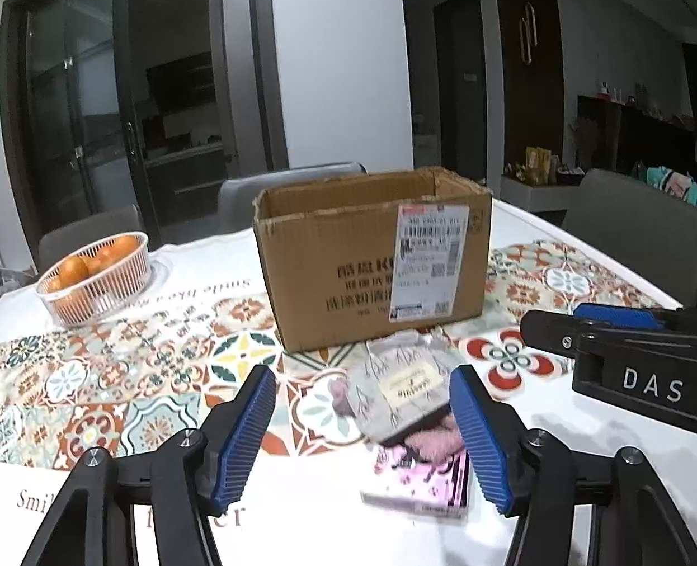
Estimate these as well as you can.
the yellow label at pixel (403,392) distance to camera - 253 mm.
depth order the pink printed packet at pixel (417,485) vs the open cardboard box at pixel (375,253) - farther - The open cardboard box.
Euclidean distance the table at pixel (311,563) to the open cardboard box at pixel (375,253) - 269 mm.
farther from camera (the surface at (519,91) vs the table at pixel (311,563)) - The surface at (519,91).
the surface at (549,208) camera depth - 2271 mm.
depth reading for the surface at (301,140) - 1443 mm.
